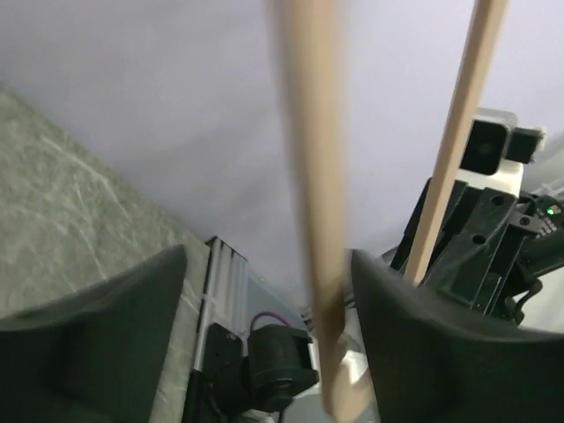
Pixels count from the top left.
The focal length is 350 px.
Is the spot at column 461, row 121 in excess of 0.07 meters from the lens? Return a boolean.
True
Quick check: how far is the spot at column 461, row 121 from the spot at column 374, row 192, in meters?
0.499 meters
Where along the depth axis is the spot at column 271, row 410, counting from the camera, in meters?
0.401 meters
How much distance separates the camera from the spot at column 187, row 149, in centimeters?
55.7 centimeters
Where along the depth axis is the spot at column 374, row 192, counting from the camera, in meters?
0.639 meters
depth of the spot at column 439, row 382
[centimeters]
6.5 centimeters
